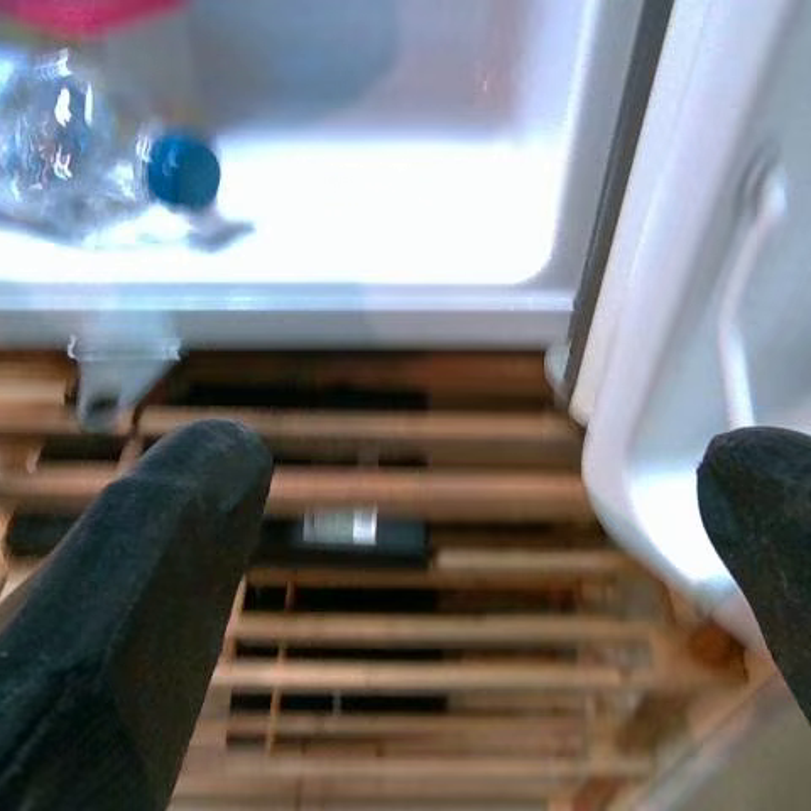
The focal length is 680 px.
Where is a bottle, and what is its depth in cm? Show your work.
Position in the image: (21, 127)
Opposite edges: (30, 224), (77, 65)
Apparent size = sqrt((77 - 30)^2 + (224 - 65)^2) = 166 px
Real size: about 6.9 cm
Distance from the camera = focal length * real size / apparent size = 680 * 6.9 / 166 = 28.3 cm
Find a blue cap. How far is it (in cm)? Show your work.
Position in the image: (183, 164)
Opposite edges: (149, 162), (218, 179)
Apparent size = sqrt((218 - 149)^2 + (179 - 162)^2) = 71 px
Real size: about 2.7 cm
Distance from the camera = focal length * real size / apparent size = 680 * 2.7 / 71 = 25.9 cm
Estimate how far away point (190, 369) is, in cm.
28.3
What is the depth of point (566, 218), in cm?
24.0
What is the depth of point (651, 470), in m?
0.130
